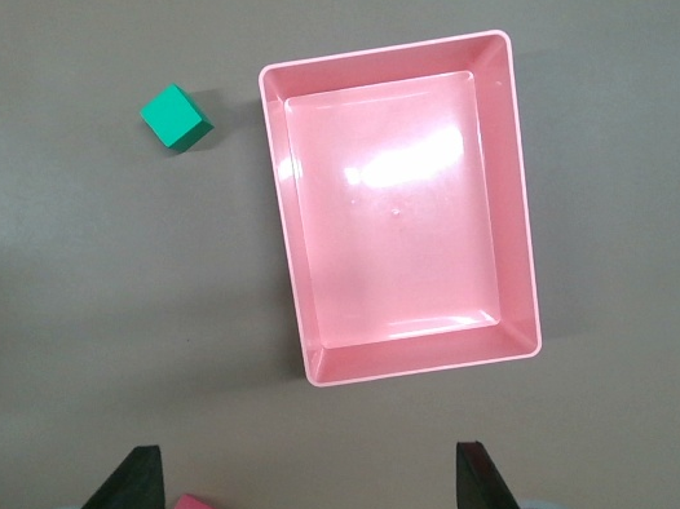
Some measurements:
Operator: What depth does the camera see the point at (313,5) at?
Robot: It's about 56.4 cm away.
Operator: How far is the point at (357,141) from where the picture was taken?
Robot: Close to 57.8 cm.
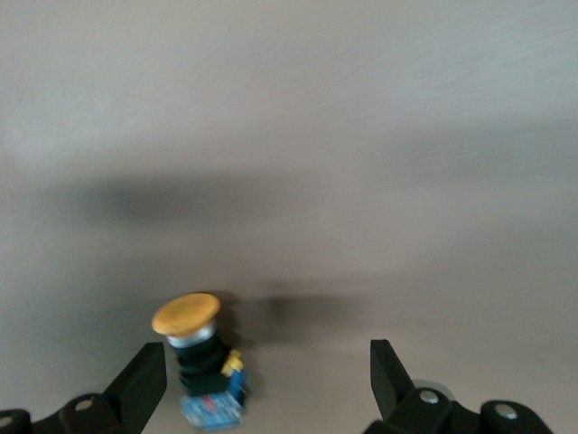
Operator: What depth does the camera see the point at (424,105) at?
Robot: It's about 18.6 cm away.
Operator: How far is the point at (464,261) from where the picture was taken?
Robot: Close to 20.3 cm.
